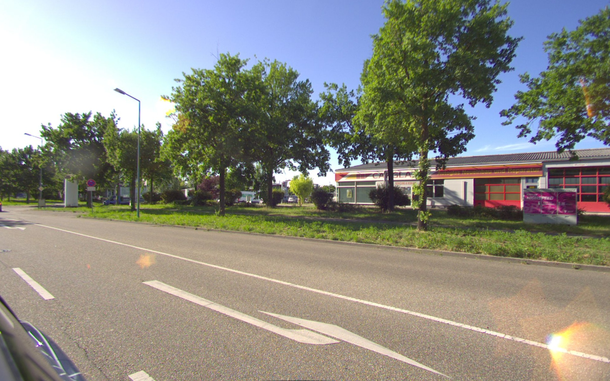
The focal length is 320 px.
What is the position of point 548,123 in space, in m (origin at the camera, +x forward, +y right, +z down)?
(13.96, 10.95, -2.84)

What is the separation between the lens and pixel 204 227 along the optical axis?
16.7 m

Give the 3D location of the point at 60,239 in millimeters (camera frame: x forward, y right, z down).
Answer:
(12012, -9077, 1830)

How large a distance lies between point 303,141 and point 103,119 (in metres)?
22.8

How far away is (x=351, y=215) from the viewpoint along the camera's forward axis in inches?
854

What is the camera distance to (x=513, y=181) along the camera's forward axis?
26.6 metres

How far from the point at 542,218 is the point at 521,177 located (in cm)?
1323

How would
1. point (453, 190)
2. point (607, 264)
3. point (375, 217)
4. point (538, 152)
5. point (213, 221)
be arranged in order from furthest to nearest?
point (538, 152) → point (453, 190) → point (375, 217) → point (213, 221) → point (607, 264)

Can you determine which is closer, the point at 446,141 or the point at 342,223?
the point at 342,223

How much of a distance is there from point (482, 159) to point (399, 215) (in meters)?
16.5

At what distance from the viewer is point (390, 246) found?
10328 millimetres

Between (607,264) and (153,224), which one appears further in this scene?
(153,224)

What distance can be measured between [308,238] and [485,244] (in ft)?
19.4

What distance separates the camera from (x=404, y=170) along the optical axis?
32.0 metres

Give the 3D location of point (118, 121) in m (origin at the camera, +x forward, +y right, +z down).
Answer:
(34.26, -19.60, -7.14)

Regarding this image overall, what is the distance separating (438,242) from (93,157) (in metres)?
38.2

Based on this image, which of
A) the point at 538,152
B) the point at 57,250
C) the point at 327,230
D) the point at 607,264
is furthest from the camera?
the point at 538,152

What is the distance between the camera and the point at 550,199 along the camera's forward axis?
583 inches

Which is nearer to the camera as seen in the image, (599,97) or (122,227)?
(599,97)

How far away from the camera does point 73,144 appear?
35.1 meters

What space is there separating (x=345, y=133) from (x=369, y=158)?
244cm

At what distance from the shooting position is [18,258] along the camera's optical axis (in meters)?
7.74

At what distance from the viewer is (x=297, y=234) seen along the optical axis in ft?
42.4
